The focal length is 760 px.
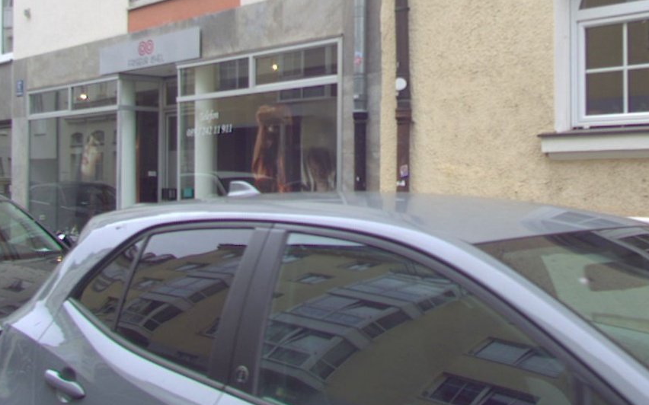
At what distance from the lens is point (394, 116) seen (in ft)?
22.1

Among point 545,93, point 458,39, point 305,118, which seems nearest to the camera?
point 545,93

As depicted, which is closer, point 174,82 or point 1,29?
point 174,82

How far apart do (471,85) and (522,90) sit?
464 millimetres

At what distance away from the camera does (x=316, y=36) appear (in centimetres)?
748

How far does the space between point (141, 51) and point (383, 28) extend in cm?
390

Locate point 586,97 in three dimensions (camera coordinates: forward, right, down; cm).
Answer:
(573, 203, -79)

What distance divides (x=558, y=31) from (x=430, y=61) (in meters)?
1.19

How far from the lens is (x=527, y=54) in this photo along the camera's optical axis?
19.1 ft

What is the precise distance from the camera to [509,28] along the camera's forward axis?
5.91 metres

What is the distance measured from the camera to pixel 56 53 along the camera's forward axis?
36.4ft

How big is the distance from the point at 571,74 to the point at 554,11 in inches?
19.4

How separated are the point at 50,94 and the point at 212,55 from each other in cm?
449

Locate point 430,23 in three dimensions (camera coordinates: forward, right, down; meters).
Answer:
(6.46, 0.92, -1.51)

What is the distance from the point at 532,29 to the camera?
228 inches

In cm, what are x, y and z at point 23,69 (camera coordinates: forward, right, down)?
(1182, -459, -199)

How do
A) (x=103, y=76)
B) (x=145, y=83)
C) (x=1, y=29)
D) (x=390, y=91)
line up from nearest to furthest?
(x=390, y=91) → (x=103, y=76) → (x=145, y=83) → (x=1, y=29)

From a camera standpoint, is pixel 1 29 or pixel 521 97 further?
pixel 1 29

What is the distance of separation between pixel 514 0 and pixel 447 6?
649mm

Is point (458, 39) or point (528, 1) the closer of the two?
point (528, 1)

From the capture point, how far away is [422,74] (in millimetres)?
6552

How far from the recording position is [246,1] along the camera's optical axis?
8.17 m

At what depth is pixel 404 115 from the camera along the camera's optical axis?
654 centimetres
